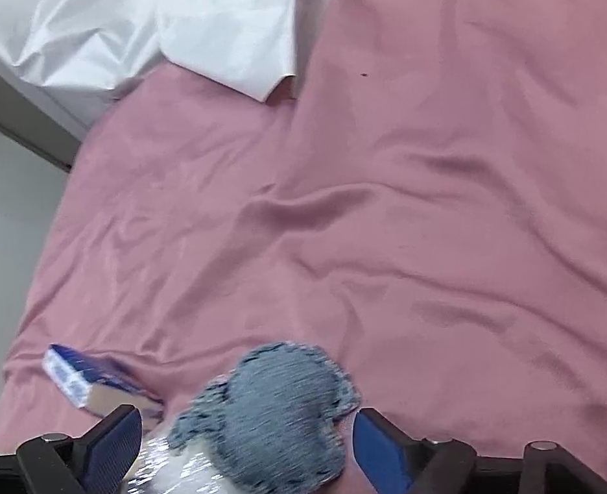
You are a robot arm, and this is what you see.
- Would you say the spot at 254,60 lies more than 20 inches from where the camera is? Reply YES or NO.
- NO
- The spot at 573,385 — depth?
- 4.8 inches
- depth from camera for the spot at 419,202
- 7.7 inches
- Depth estimate for the spot at 249,401, please.
- 6.5 inches
- How far is the spot at 172,442 located from the spot at 254,60?
- 9.8 inches
- what is distance of the spot at 172,442 to the camera
- 6.6 inches
- Of the spot at 78,53 and the spot at 430,126, which lies nearer to the camera?
- The spot at 430,126
